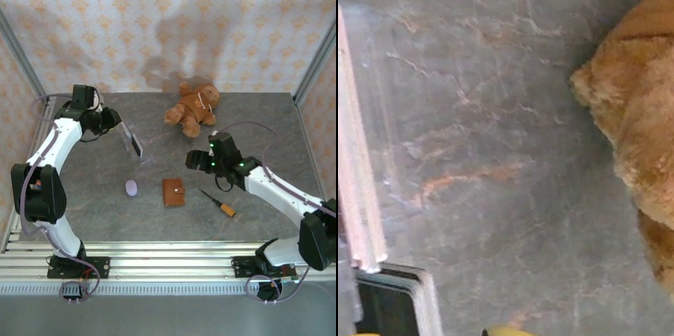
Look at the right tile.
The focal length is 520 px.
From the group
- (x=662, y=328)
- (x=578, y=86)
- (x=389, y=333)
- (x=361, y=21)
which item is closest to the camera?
(x=389, y=333)

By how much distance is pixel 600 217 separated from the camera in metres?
0.41

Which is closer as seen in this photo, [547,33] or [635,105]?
[635,105]

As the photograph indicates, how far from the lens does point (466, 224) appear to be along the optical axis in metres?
0.32

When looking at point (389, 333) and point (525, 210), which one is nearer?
point (389, 333)

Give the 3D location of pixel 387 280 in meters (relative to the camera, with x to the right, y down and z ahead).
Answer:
(-0.043, 0.040, 0.183)

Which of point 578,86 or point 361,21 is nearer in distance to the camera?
point 361,21

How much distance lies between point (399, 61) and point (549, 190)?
5.65 inches

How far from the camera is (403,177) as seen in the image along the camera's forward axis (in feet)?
0.94

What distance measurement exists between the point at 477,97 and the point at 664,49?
0.12m

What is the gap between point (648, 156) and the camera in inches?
10.54

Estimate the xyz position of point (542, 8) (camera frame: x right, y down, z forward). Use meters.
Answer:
(0.024, -0.110, 0.363)

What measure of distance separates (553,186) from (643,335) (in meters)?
0.17

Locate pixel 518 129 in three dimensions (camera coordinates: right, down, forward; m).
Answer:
(0.008, -0.025, 0.348)

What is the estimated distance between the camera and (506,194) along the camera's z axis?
1.118 ft

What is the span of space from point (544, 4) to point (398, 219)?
18.3 centimetres

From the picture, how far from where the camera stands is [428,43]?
0.30 metres

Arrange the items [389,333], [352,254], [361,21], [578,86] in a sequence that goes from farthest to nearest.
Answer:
[578,86] → [361,21] → [389,333] → [352,254]

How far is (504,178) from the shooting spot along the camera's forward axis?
0.34 m

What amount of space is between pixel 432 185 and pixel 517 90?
0.303ft

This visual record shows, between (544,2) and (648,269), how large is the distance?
0.770ft

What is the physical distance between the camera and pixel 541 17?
1.188ft

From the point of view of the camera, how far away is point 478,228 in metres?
0.33
